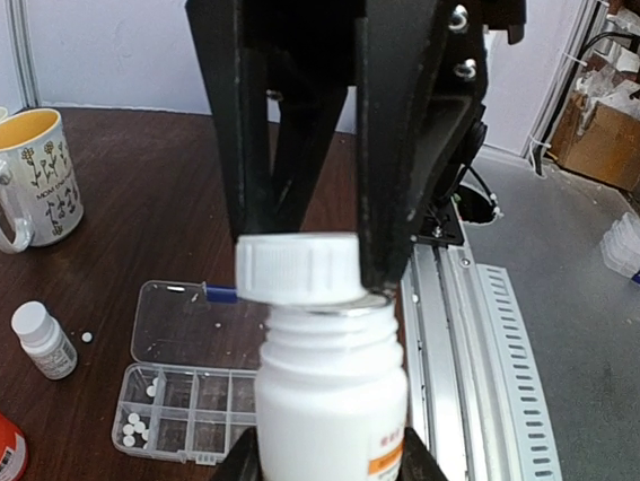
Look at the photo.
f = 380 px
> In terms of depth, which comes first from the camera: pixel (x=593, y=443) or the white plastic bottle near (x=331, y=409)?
The white plastic bottle near (x=331, y=409) is closer to the camera.
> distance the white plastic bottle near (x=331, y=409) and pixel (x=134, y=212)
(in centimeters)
approx 38.8 cm
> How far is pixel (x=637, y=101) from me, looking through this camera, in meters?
Depth: 0.527 m.
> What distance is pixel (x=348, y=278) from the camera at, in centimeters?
Roughly 7.2 cm.
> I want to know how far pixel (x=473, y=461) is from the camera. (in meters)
I'd say 0.229 m.
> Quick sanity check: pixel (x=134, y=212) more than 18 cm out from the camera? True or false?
true
